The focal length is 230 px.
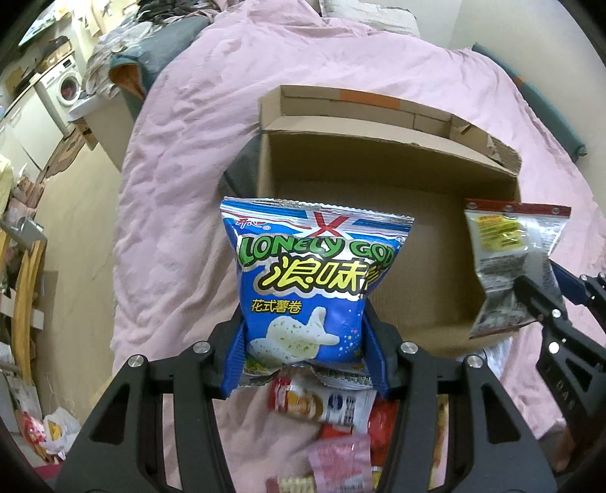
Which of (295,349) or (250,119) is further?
(250,119)

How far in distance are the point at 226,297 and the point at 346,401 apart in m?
0.167

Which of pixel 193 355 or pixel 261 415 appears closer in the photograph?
pixel 193 355

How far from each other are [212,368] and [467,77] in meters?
1.108

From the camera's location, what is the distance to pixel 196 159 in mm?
311

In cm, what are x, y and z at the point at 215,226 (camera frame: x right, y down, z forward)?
(-11.3, -2.1, 28.2)

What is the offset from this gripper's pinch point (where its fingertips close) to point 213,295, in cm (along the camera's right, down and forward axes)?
(-10.4, 2.5, 12.0)

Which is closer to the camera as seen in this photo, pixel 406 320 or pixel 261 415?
pixel 261 415

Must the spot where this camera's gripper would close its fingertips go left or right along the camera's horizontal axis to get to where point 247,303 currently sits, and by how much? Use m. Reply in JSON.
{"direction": "left", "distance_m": 0.023}

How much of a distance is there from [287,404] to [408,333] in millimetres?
149

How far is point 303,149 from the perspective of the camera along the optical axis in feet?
0.621

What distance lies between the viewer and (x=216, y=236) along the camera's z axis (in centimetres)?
27.7

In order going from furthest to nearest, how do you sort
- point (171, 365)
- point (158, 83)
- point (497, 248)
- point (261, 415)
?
point (158, 83), point (261, 415), point (497, 248), point (171, 365)

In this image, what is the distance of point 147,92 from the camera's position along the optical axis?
0.874 ft

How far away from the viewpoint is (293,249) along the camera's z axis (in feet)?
0.326

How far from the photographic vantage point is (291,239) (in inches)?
4.02

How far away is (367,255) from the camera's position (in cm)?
10.2

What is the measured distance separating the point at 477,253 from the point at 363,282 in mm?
113

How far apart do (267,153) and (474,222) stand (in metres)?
0.167

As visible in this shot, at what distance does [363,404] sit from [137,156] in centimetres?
40.8

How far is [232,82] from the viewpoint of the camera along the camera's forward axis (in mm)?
365

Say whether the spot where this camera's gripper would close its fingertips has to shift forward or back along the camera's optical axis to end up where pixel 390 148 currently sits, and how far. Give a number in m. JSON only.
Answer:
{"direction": "forward", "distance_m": 0.045}

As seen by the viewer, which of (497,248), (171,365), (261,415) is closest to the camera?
(171,365)

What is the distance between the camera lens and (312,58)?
1.711ft

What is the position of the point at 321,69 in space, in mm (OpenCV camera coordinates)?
(45, -457, 490)

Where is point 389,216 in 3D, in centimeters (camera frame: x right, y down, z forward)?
(4.6, -1.4, 11.9)

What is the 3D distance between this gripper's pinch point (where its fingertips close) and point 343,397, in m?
0.111
